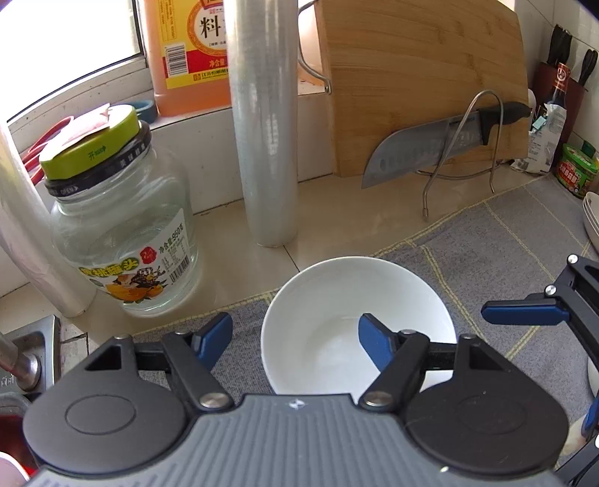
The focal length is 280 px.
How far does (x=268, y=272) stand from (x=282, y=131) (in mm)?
117

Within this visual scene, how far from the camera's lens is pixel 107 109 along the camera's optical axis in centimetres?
13.7

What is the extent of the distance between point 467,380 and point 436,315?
0.340 feet

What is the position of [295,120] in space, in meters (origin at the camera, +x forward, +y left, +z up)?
(0.191, 0.001, 0.097)

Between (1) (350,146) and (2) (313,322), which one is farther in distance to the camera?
(1) (350,146)

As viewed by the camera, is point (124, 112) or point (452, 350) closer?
point (452, 350)

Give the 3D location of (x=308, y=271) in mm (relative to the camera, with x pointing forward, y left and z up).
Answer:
(169, -7, -12)

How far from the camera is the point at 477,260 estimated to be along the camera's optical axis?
0.243m

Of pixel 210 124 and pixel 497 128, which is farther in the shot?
pixel 497 128

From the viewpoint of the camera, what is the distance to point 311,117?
10.76 inches

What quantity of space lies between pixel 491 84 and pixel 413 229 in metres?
0.229

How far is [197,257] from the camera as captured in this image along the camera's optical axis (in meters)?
0.234

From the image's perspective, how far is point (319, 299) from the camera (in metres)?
0.179

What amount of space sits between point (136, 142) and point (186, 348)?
12.6cm

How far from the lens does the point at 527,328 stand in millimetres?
191

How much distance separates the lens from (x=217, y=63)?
0.197 meters

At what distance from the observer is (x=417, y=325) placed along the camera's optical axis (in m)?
0.165
